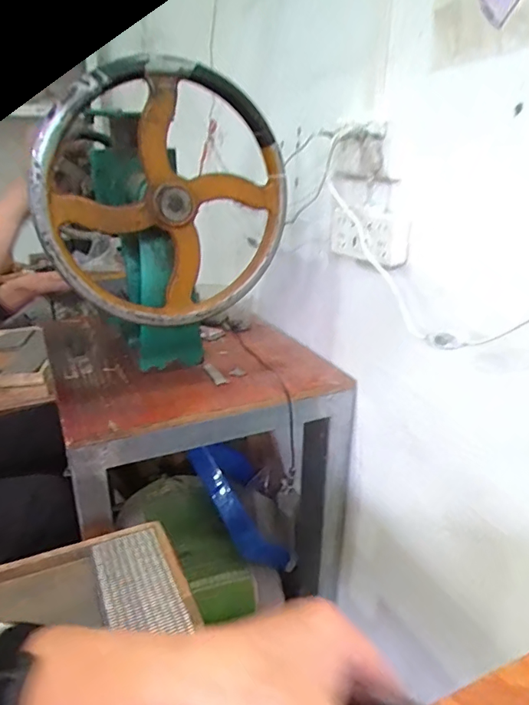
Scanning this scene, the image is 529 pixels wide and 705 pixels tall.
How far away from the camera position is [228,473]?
1297mm

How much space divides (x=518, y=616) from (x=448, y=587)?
0.129 m

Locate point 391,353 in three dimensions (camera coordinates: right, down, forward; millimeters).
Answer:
(211, 2, 822)

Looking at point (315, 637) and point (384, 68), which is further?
point (384, 68)

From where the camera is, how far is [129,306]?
0.771 m

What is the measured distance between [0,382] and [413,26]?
1.119 meters

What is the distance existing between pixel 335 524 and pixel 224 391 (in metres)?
0.388

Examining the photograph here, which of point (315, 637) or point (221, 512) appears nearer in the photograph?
point (315, 637)

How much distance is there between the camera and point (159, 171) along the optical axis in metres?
0.768

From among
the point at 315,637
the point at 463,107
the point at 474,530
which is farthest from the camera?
the point at 474,530

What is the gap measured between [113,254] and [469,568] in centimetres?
140.6

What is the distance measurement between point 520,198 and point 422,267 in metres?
0.158

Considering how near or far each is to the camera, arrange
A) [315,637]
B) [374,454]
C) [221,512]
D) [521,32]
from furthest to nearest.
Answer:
[221,512] > [374,454] > [521,32] > [315,637]

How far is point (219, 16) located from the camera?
1106 millimetres

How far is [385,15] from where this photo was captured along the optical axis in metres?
0.711

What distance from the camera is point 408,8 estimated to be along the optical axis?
67.5cm

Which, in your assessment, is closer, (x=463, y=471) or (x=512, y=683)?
(x=512, y=683)

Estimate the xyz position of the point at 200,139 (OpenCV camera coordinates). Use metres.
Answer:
(-0.170, -0.566, 1.313)

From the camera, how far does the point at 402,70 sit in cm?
69.8

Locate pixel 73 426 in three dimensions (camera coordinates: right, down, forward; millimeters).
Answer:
(-296, 115, 767)

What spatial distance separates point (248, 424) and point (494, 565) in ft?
1.362

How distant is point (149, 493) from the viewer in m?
1.267

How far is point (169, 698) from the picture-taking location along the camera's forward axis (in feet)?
0.688
